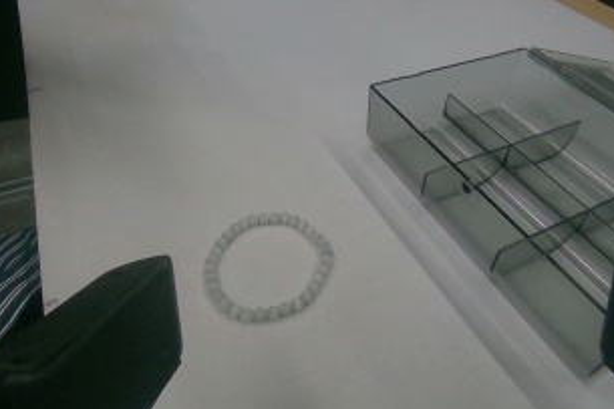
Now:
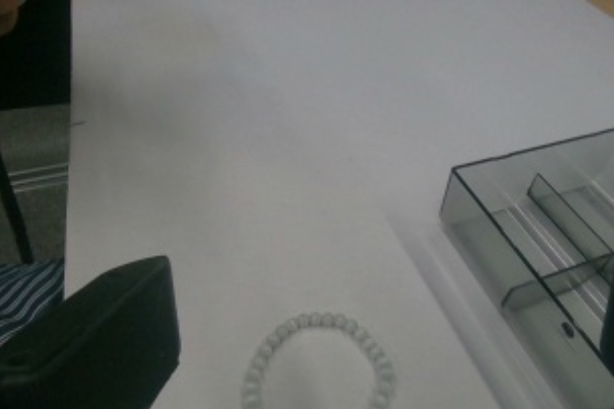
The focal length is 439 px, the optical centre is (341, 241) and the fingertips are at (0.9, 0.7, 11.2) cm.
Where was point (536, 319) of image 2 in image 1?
[453, 205]
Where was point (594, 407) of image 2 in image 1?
[504, 262]
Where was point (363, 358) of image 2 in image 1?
[306, 243]
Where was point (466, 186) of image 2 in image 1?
[385, 100]
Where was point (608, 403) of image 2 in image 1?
[517, 259]
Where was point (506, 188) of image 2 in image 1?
[423, 106]
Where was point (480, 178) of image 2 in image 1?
[396, 93]
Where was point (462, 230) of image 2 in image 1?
[391, 146]
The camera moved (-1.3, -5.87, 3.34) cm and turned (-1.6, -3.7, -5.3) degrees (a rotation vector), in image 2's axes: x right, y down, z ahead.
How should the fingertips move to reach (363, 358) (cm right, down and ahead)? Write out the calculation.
Match in image 1: (306, 243)
Lens distortion: small
With the camera's turn undone = (306, 243) rotated by (1.6, 3.7, 5.3) degrees = (335, 229)
Shift in y = 229 − 358 = -129 px
Pixels from centre = 229 − 241 = -12 px
Depth = (focal length × move down − pixels from centre × move ahead) / shift = (439 × (-5.87) − (-12) × 3.34) / (-129) = (-2576.93 − (-40.08)) / (-129) = -2536.85 / (-129) = 19.7 cm
Right of the camera = (x − centre x) × depth / focal length = (363 − 341) × 19.7 / 439 = 1.0 cm
Down from the camera = (y − centre y) × depth / focal length = (358 − 241) × 19.7 / 439 = 5.3 cm
From the fingertips = (right, down, depth) − fingertips = (1.0, 5.3, 19.7) − (0.9, 0.7, 11.2) = (0.1, 4.6, 8.5) cm
Between the fingers? no
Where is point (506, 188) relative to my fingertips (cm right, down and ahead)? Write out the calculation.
Match in image 1: (423, 106)
Lens distortion: small
With the camera's turn undone = (423, 106) rotated by (1.6, 3.7, 5.3) degrees = (467, 100)
Shift in y = 100 − 188 = -88 px
Pixels from centre = 100 − 241 = -141 px
Depth = (focal length × move down − pixels from centre × move ahead) / shift = (439 × (-5.87) − (-141) × 3.34) / (-88) = (-2576.93 − (-470.94)) / (-88) = -2105.99 / (-88) = 23.9 cm
Right of the camera = (x − centre x) × depth / focal length = (506 − 341) × 23.9 / 439 = 9.0 cm
Down from the camera = (y − centre y) × depth / focal length = (188 − 241) × 23.9 / 439 = -2.9 cm
From the fingertips = (right, down, depth) − fingertips = (9.0, -2.9, 23.9) − (0.9, 0.7, 11.2) = (8.1, -3.6, 12.7) cm
Between the fingers? no
